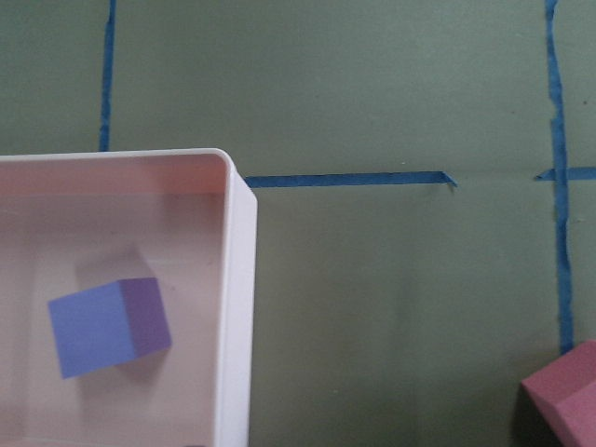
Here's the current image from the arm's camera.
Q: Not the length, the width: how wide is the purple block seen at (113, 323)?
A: 5.8 centimeters
